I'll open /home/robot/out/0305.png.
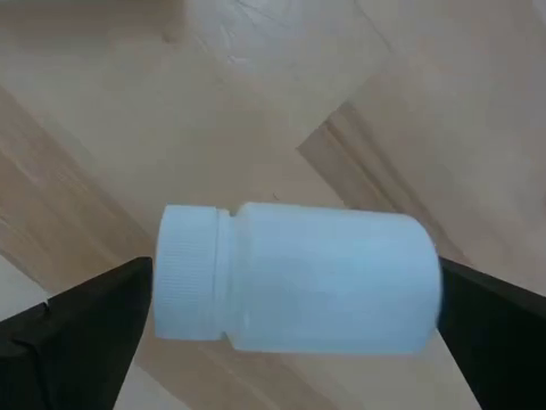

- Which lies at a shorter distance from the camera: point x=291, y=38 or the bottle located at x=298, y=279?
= bottle located at x=298, y=279
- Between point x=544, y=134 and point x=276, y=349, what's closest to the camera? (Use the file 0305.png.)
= point x=276, y=349
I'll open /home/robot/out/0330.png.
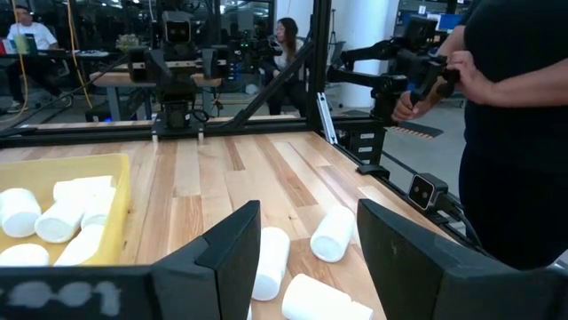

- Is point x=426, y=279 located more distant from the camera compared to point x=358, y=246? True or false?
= false
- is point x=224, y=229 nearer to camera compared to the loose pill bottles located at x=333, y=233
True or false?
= true
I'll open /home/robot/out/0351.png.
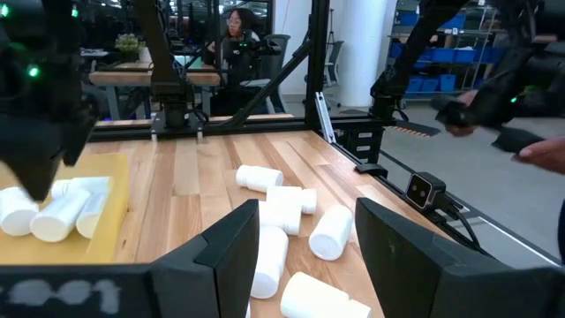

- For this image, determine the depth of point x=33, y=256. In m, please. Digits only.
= 0.320
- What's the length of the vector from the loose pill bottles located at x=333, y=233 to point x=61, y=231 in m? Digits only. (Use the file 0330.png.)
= 0.318
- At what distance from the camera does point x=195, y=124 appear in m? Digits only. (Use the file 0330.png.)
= 0.747
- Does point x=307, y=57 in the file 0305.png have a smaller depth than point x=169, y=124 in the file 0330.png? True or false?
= true
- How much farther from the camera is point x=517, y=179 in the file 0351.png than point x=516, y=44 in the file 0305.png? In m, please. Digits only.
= 2.172
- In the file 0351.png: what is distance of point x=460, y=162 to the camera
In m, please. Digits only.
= 2.549
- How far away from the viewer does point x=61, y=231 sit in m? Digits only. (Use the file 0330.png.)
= 0.335
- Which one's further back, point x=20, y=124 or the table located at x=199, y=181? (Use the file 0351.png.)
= table located at x=199, y=181
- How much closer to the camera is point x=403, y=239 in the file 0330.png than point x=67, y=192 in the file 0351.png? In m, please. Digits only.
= 0.318
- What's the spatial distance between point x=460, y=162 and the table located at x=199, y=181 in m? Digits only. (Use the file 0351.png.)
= 2.677
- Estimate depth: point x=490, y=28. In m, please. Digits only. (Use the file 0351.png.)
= 3.916
